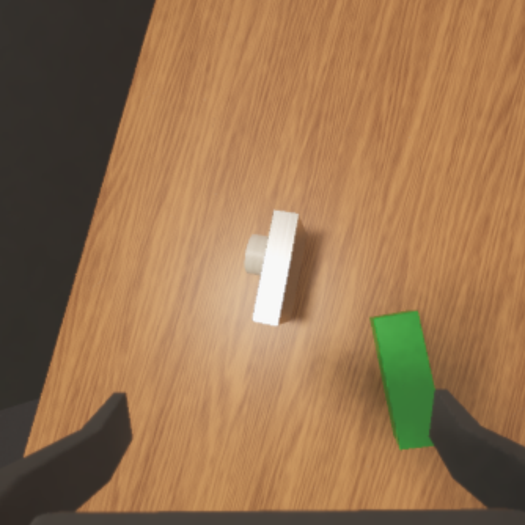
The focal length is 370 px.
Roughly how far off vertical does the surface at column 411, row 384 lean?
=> 90°
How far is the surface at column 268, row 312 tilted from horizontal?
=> 0°
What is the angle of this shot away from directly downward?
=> 13°
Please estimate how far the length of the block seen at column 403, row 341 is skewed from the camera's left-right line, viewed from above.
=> 80°
